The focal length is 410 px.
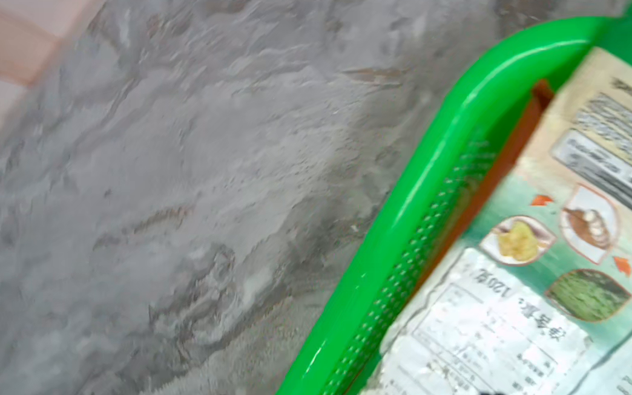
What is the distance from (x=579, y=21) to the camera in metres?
0.168

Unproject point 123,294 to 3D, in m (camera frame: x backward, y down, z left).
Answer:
(-0.395, 0.082, 0.173)

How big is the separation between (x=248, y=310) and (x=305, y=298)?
5.2 centimetres

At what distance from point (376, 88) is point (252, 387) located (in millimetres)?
238

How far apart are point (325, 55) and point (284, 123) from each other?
0.060 m

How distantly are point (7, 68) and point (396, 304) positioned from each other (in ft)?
1.562

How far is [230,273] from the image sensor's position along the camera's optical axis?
0.344 meters

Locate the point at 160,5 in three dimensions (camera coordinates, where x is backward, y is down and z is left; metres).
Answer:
(-0.395, -0.172, 0.146)

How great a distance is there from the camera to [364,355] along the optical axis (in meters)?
0.227

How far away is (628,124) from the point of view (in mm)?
161

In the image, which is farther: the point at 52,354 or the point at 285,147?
the point at 52,354

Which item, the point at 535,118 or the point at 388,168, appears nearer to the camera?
the point at 535,118

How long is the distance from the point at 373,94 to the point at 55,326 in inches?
14.71

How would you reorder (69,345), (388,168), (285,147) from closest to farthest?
(388,168)
(285,147)
(69,345)

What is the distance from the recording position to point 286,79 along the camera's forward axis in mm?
333

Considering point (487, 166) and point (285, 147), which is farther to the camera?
point (285, 147)

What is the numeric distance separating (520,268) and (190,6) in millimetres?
345

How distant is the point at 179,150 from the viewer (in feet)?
1.232

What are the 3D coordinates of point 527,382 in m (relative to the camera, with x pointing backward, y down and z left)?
(-0.196, 0.085, -0.105)

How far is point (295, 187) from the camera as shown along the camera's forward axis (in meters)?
0.321

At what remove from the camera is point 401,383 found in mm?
215

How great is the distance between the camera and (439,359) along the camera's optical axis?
21.1 cm

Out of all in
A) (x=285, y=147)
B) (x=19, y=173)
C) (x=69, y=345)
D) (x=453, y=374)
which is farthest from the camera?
(x=19, y=173)
